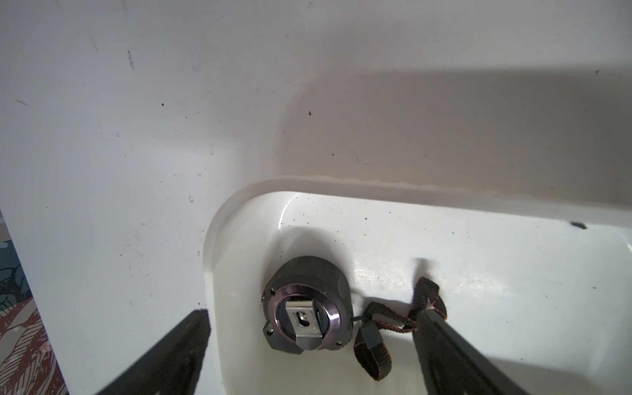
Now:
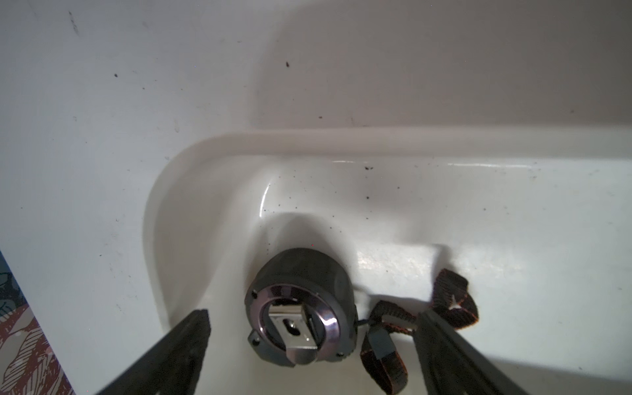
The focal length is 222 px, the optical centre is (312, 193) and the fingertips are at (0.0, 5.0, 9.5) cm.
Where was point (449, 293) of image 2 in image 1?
[425, 296]
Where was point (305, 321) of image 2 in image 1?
[314, 314]
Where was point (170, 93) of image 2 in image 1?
[208, 124]
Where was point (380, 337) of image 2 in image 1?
[371, 332]
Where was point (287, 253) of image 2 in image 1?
[299, 260]
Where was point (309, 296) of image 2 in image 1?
[319, 294]
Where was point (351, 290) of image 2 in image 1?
[349, 292]
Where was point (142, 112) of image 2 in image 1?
[181, 136]
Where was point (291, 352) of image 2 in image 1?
[300, 339]
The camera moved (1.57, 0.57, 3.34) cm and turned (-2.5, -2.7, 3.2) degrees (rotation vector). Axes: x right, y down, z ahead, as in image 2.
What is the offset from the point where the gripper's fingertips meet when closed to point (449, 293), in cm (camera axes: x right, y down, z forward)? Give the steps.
In image 1: (425, 296)
Lens distortion: small, but non-square pixels can throw off triangulation
Depth ≈ 11.8 cm
Right of the camera ≈ 7.3 cm
Down from the camera ≈ 5.0 cm
From the fingertips = (right, down, depth) - fingertips = (7.3, 5.0, 11.8) - (0.0, 5.0, 9.5) = (7.3, 0.0, 2.3) cm
Is that point where the fingertips would close? no
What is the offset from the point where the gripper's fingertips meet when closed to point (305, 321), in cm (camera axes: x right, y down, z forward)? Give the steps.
In image 1: (314, 314)
Lens distortion: small
With the camera's turn undone = (314, 314) rotated by (2.5, 2.7, -3.2) degrees = (331, 301)
Shift in x = 331 - 305 = 26 px
Pixels from centre = 331 - 312 = 19 px
Depth = (focal length × move right - pixels from centre × move ahead) / shift = (222 × 1.57 - 19 × 3.34) / 26 = (348.54 - 63.46) / 26 = 285.08 / 26 = 11.0 cm
Right of the camera ≈ -0.3 cm
Down from the camera ≈ 6.0 cm
From the fingertips = (right, down, depth) - fingertips = (-0.3, 6.0, 11.0) - (0.0, 5.0, 9.5) = (-0.3, 1.0, 1.5) cm
Is that point where the fingertips would close? maybe
